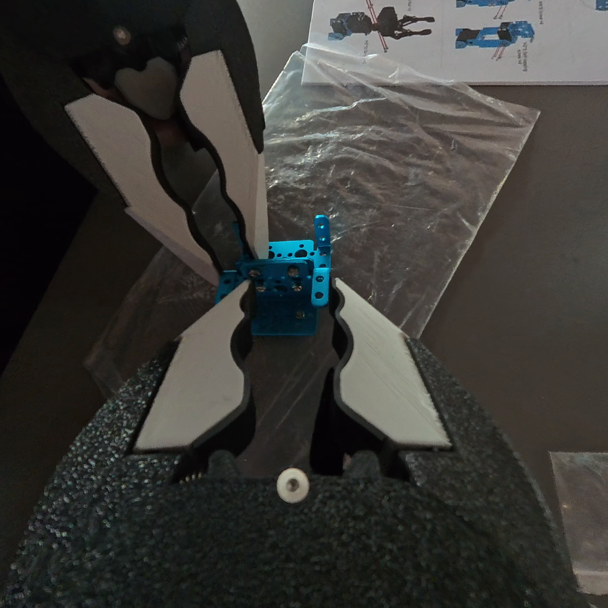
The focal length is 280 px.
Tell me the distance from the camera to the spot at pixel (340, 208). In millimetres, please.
187
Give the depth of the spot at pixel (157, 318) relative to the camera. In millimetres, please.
178
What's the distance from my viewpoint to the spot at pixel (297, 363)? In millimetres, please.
164
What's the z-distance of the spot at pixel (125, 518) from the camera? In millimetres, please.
46
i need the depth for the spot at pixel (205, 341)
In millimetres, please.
91
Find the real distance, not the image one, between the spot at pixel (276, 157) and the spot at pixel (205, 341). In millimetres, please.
161
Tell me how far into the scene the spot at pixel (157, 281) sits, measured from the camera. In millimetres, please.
184
